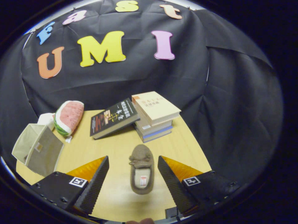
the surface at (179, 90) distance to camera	838 millimeters
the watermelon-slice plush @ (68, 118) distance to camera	414 millimeters
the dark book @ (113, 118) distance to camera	452 millimeters
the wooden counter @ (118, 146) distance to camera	410 millimeters
